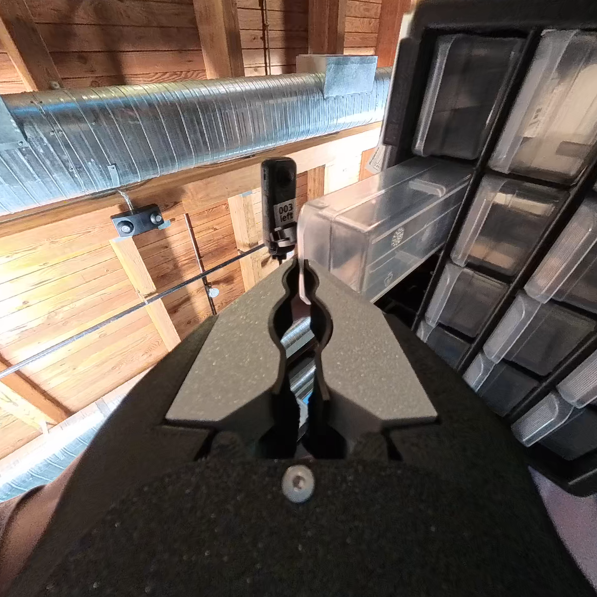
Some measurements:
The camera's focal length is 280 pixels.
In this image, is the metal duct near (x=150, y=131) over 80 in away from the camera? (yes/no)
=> no
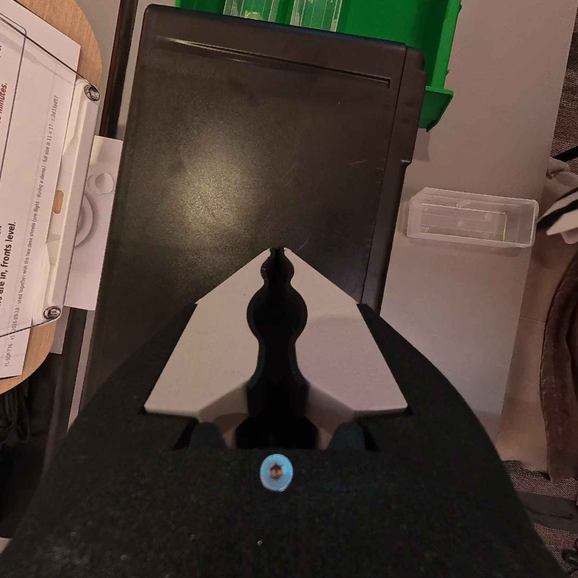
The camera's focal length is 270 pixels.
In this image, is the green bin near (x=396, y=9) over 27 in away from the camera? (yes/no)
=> no
